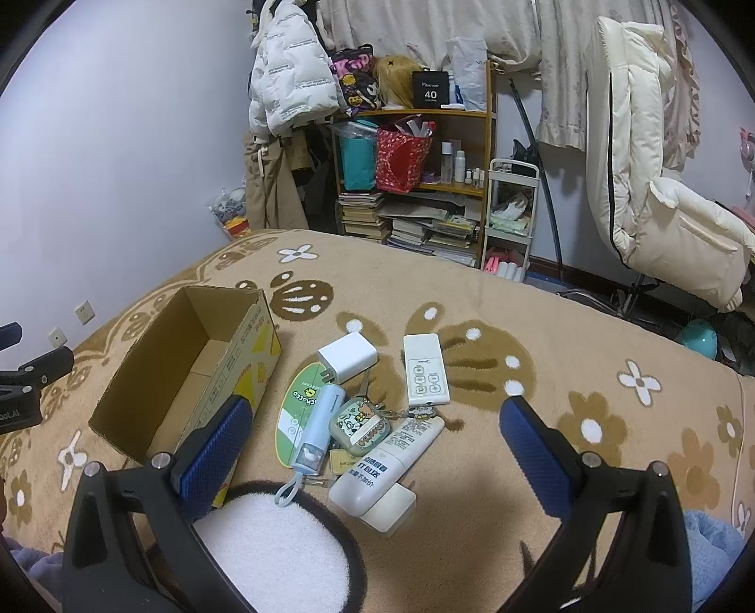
**Question:** Is the white remote control small enough across to fit between gripper fingers set to 7.3cm? Reply YES or NO.
**Answer:** YES

**Question:** Which horizontal direction in the frame leads the flat green oval card to the white remote control?
**Answer:** right

**Question:** Measured from the camera, is the white charger block seen at column 348, row 361 farther or closer than the white tube?
**Answer:** farther

**Question:** where is the cream block seen at column 391, row 511 relative to the white tube seen at column 389, row 464 in camera left/right, up/down, forward/back terms?
**Answer:** 0.2cm right, 3.5cm down, 2.9cm back

**Question:** Direction in the image for moving the white charger block seen at column 348, row 361 to the white tube? Answer up or down.
**Answer:** down

**Question:** Against the cream block seen at column 391, row 511 as a reference, what is the depth of the white remote control relative to the camera? Answer farther or closer.
**Answer:** farther

